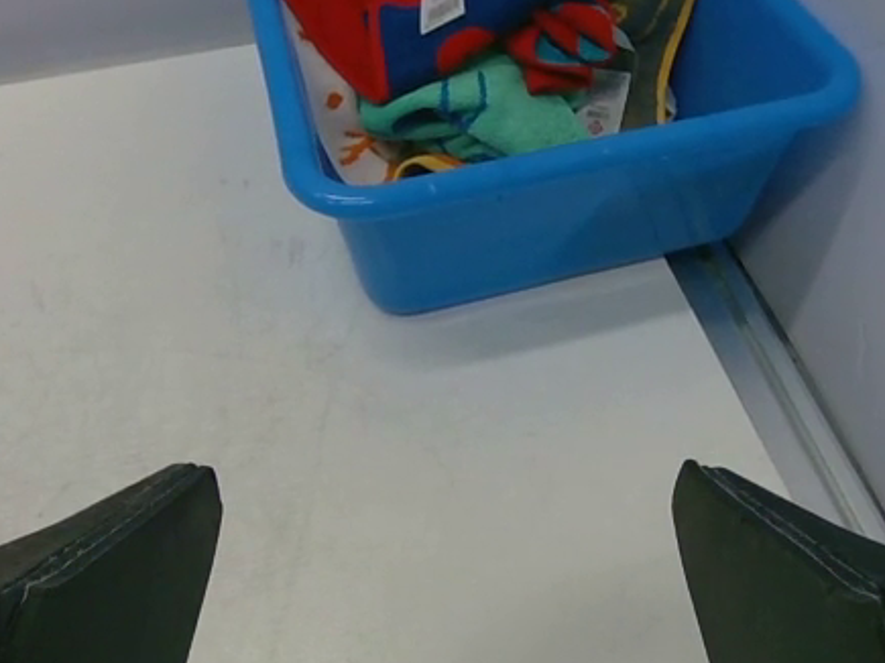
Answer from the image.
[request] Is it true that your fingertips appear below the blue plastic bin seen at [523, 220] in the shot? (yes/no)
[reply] Yes.
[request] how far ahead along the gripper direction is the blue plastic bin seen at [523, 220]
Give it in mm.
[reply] About 256 mm.
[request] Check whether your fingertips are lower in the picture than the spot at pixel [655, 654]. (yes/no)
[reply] No.
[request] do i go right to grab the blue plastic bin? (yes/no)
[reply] yes
